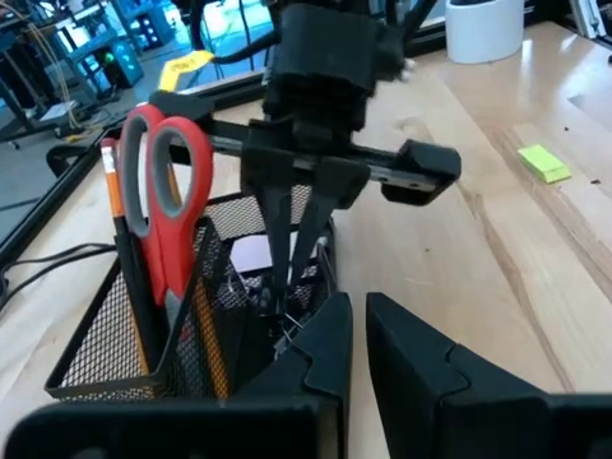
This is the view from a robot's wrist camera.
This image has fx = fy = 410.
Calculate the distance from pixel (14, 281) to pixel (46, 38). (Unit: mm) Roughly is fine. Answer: 3993
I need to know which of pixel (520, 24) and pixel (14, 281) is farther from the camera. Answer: pixel (520, 24)
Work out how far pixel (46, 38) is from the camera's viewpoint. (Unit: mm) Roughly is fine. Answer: 3528
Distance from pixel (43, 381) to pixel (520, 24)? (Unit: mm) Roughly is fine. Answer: 639
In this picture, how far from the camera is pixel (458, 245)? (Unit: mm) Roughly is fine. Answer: 298
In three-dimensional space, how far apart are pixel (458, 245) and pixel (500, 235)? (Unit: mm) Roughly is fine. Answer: 30
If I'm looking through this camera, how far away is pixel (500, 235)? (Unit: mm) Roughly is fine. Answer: 294
